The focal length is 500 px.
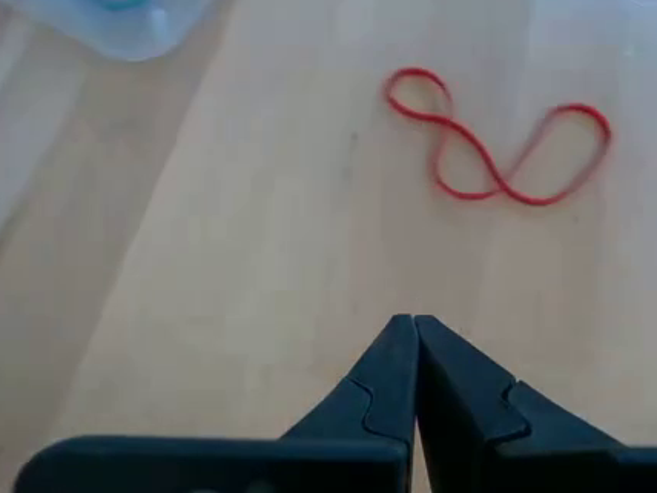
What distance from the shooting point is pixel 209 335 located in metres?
0.19

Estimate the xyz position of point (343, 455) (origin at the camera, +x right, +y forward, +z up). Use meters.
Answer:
(0.001, 0.034, -0.015)

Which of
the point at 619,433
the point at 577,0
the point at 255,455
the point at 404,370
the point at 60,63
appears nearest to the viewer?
the point at 255,455

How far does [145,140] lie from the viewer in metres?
0.22

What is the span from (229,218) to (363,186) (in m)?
0.06

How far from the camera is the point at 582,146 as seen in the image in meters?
0.22

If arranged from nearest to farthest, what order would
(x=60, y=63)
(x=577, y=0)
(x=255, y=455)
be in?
(x=255, y=455)
(x=60, y=63)
(x=577, y=0)

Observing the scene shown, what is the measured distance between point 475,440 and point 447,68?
0.20 m

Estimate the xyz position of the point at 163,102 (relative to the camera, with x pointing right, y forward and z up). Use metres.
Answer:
(-0.072, 0.222, 0.063)

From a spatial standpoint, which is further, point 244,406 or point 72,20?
point 72,20

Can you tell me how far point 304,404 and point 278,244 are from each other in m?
0.06

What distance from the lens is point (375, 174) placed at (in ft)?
0.70

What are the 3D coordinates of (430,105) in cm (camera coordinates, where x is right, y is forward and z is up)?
(4.7, 22.6, 6.4)

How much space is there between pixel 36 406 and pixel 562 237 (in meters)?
0.21

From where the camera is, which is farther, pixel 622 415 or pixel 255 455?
pixel 622 415

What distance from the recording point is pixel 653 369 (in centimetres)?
19.0

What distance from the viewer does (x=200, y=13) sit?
0.780 ft

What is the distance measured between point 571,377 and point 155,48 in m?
0.23

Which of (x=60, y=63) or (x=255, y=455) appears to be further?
(x=60, y=63)

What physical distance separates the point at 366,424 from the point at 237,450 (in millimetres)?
29

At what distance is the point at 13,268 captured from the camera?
0.20 meters

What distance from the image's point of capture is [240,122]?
0.22 metres

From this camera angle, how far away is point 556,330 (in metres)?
0.19
